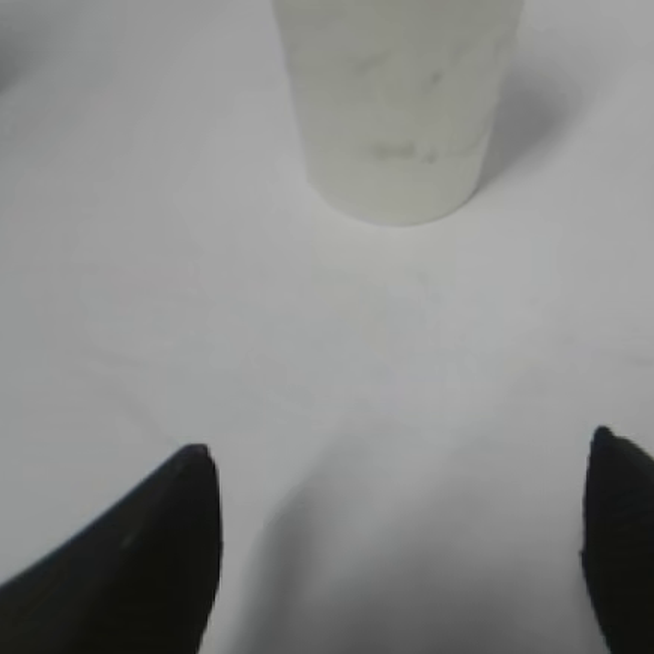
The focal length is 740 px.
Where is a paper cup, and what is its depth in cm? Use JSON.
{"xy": [396, 105], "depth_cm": 17.5}
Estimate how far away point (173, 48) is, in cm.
26.8
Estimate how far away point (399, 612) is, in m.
0.14
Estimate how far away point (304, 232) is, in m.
0.21
